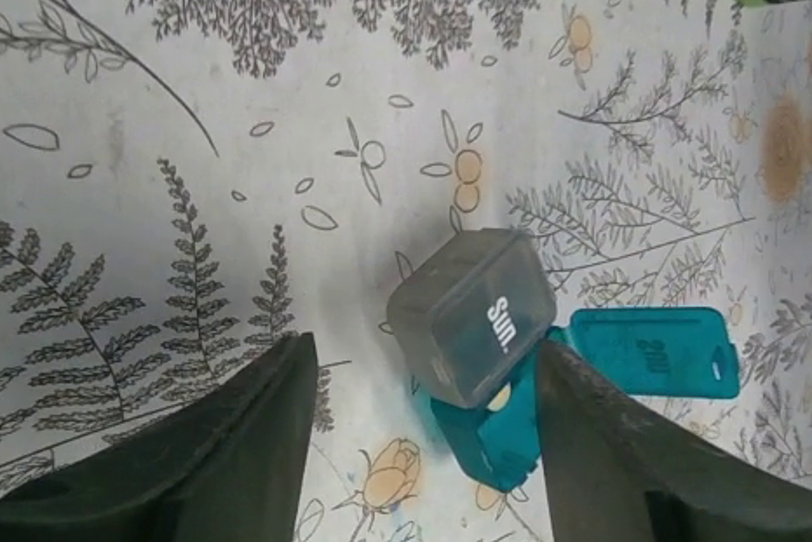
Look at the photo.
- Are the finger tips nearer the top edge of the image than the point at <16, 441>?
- yes
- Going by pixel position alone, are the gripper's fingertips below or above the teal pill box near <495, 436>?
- above
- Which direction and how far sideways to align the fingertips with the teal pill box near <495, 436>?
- right: 0.018 metres
